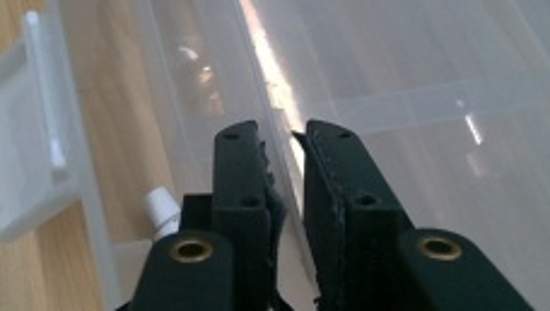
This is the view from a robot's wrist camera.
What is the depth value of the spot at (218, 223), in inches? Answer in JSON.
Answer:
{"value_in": 3.1}
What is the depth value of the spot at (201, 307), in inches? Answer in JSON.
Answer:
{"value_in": 2.4}
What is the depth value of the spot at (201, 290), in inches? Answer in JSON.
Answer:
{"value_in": 2.5}
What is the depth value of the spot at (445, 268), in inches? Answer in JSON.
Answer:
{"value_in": 2.7}
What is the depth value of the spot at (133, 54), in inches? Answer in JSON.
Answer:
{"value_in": 11.7}
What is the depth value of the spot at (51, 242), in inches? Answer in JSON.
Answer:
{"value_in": 9.3}
